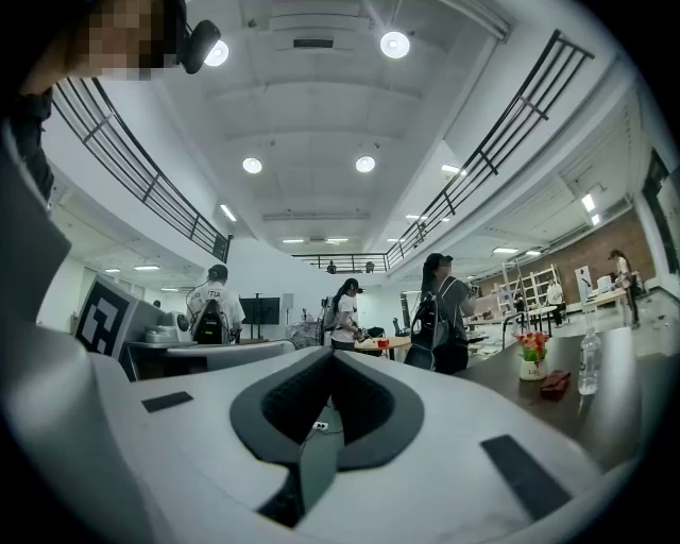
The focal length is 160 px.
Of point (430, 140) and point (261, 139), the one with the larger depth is point (261, 139).
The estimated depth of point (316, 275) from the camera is four hundred thirty-nine centimetres.
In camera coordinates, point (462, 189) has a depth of two hundred fifty-six centimetres.
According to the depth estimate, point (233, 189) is four hundred seventy-six centimetres from the camera.
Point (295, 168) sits four hundred seventy-one centimetres from the camera.
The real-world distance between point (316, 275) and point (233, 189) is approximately four hundred thirty-five centimetres.
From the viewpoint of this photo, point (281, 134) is three hundred fifty-four centimetres away.
